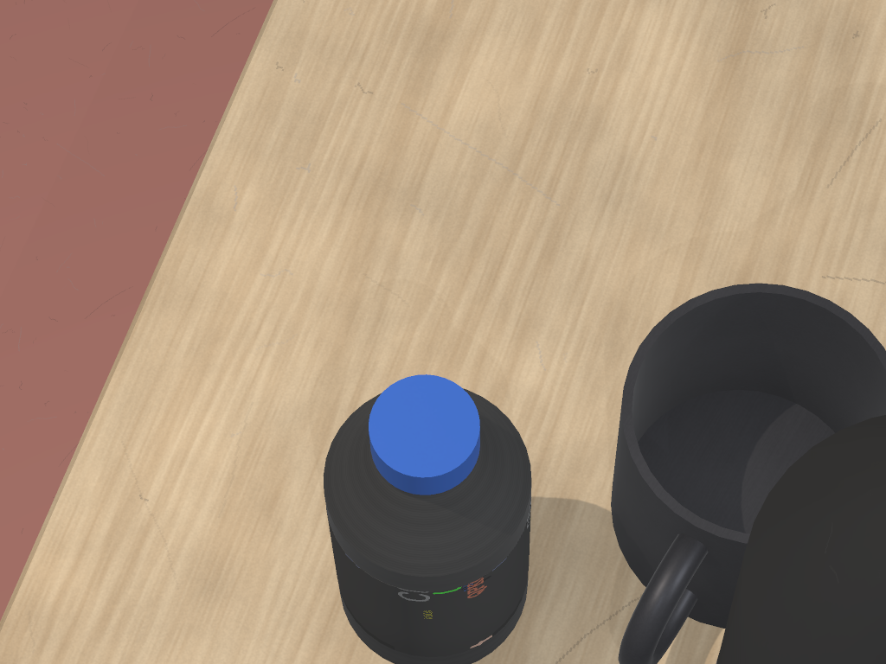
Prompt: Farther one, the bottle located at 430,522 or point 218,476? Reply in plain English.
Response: Of the bottle located at 430,522 and point 218,476, the one with the larger depth is point 218,476.

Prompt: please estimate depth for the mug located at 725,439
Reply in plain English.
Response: The distance between the lens and the mug located at 725,439 is 84.2 centimeters.

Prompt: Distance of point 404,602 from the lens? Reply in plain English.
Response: The distance between the lens and point 404,602 is 75.8 centimeters.

